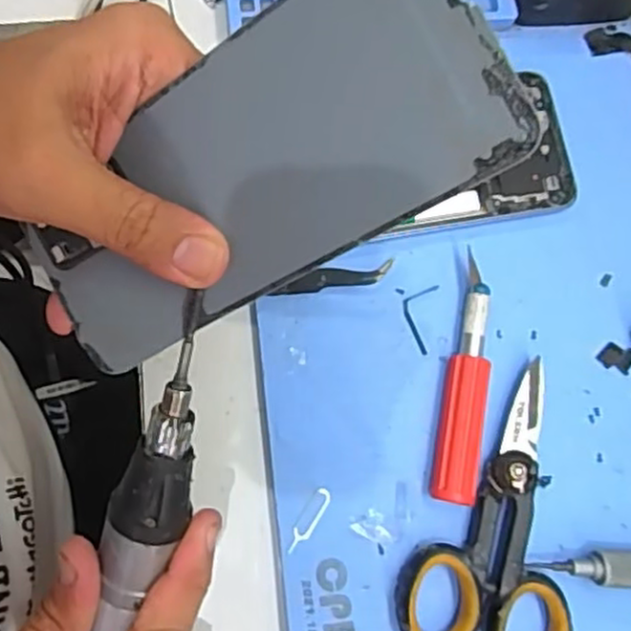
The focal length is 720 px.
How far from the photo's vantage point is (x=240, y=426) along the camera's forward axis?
1.139 feet

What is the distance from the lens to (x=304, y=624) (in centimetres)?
32.7

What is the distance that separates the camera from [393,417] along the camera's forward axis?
35.3 centimetres

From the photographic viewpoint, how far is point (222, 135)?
0.725 feet

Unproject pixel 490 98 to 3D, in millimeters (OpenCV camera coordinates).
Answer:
(45, -58, 195)

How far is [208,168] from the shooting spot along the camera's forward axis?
226 millimetres

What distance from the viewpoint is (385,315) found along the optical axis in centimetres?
36.0

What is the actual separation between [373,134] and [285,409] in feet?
0.56

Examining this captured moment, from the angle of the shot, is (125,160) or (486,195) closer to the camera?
(125,160)

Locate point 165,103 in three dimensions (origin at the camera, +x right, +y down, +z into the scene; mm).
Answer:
(-49, -68, 223)

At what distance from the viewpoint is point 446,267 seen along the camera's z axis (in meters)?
0.37

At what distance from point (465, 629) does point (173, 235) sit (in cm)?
22.0

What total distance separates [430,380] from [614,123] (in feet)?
0.58

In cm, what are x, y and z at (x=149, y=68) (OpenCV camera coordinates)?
(-5.2, -7.7, 21.4)

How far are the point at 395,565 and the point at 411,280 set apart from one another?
0.14 meters

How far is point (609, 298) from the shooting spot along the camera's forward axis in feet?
1.25

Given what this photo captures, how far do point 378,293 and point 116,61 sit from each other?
18.8 cm

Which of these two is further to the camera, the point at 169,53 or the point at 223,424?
the point at 223,424

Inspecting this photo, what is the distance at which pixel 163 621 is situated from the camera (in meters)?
0.25

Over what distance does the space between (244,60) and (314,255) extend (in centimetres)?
6.2

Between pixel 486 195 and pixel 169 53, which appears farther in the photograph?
pixel 486 195
